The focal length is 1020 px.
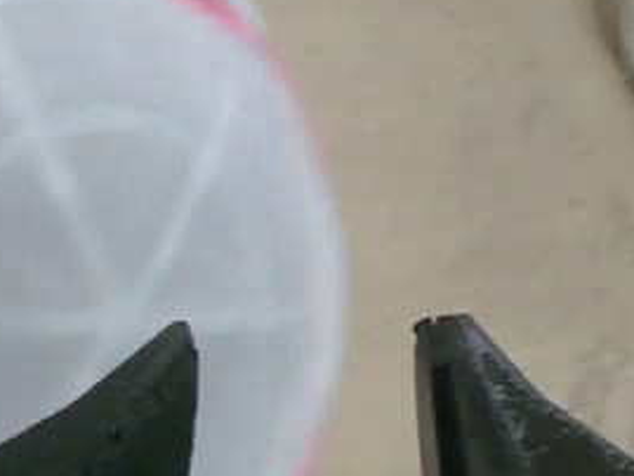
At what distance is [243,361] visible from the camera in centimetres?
24.6

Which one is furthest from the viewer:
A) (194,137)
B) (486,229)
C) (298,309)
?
(486,229)

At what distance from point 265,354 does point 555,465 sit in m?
0.164

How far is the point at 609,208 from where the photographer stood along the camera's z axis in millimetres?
411

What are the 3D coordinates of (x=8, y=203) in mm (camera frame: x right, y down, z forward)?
(-62, -7, 207)

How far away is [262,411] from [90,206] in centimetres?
7.3

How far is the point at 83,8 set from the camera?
0.217 metres

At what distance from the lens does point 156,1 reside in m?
0.231

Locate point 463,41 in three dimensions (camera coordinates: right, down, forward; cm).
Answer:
(5.4, -7.3, 36.7)

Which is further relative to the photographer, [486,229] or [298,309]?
[486,229]

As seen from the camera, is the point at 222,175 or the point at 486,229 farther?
the point at 486,229

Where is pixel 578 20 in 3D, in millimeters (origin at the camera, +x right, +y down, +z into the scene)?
(109, -91, 410)

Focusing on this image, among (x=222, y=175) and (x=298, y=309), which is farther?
(x=298, y=309)

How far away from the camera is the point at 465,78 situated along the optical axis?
1.202ft

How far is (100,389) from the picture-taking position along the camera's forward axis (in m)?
0.118

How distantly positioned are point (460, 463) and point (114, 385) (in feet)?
0.134

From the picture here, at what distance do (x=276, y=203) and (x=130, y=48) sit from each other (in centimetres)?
5.7

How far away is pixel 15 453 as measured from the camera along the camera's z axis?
0.326 ft

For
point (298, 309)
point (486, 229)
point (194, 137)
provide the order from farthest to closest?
point (486, 229), point (298, 309), point (194, 137)

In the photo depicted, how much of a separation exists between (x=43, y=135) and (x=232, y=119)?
0.050 meters

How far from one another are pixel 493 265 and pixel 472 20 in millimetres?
91

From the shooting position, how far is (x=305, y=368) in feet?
0.889

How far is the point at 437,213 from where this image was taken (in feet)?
1.154
